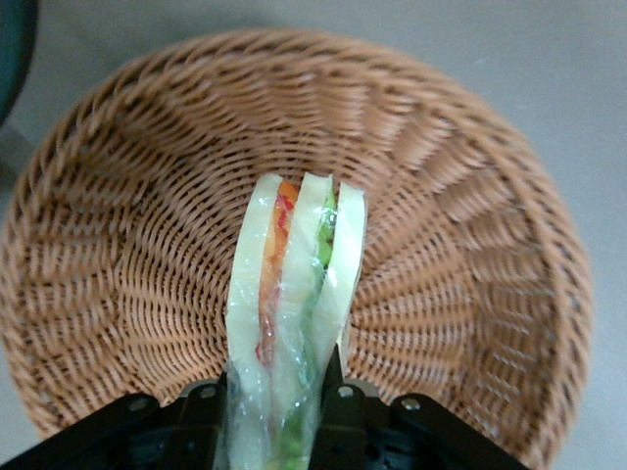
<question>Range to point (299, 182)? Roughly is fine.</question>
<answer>20 centimetres</answer>
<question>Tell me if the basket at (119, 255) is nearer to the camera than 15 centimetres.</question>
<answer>no</answer>
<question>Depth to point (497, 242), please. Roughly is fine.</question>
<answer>19 centimetres</answer>
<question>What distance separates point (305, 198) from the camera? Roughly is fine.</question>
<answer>18 centimetres</answer>
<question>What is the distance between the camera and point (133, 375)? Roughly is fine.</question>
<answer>25 centimetres</answer>
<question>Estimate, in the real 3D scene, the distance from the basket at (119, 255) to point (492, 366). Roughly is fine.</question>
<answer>23 centimetres</answer>
